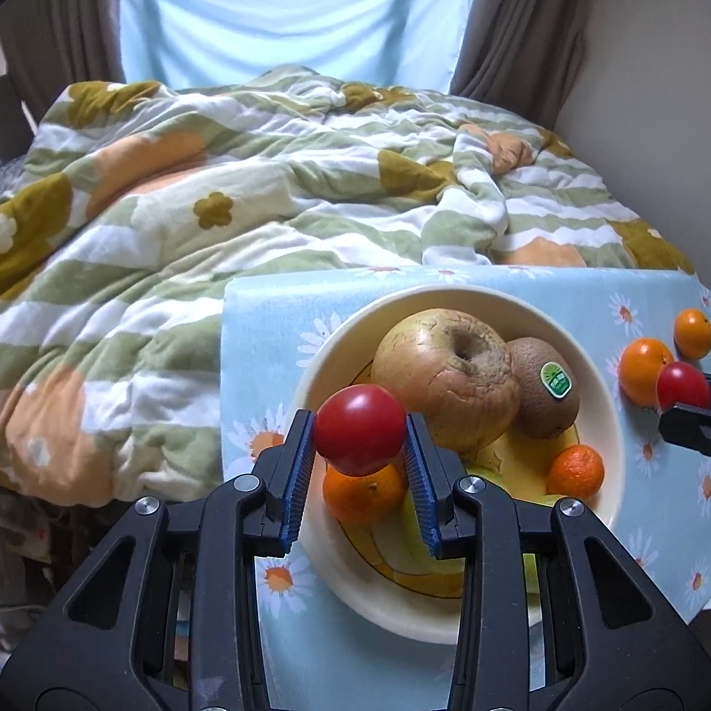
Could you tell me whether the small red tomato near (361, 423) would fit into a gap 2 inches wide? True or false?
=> true
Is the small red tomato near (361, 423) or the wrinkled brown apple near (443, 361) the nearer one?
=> the small red tomato
